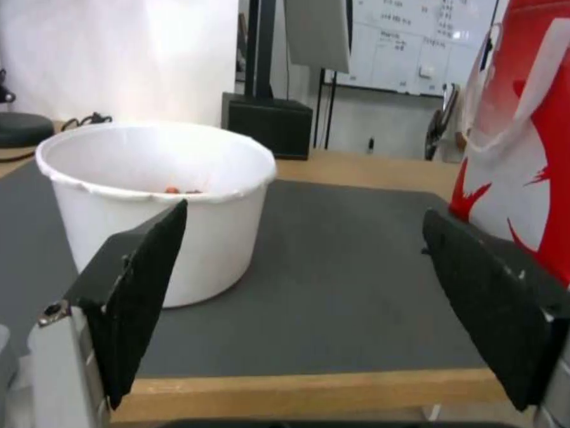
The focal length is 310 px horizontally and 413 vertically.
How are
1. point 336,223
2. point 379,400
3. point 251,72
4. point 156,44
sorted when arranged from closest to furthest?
point 379,400
point 336,223
point 156,44
point 251,72

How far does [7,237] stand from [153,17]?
21.82 inches

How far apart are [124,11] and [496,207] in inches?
32.77

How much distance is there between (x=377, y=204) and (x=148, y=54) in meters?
0.614

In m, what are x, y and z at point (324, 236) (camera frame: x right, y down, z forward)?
(0.057, 0.024, 0.450)

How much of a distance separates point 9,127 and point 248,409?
64.0 cm

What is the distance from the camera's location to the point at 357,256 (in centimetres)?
41.9

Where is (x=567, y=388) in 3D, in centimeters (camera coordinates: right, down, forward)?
(6.5, 3.0, 7.1)

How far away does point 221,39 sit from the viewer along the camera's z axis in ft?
2.546

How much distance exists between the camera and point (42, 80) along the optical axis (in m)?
0.735

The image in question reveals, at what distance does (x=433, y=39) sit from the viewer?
2952mm

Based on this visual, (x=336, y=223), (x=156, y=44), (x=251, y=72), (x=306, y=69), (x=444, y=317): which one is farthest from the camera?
(x=306, y=69)

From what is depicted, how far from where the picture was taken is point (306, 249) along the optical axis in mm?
413

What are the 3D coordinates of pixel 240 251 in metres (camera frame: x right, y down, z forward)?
(-0.045, 0.028, 0.308)

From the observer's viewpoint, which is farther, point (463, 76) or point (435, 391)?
point (463, 76)

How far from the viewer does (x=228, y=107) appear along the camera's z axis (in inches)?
26.52

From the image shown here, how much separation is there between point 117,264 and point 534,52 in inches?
19.60

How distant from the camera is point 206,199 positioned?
0.801 ft

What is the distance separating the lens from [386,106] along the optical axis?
3247mm

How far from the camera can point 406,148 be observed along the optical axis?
3.425 metres

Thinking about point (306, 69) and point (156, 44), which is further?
point (306, 69)

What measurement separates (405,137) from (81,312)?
3.642 m

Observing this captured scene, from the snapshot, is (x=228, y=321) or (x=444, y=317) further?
(x=444, y=317)
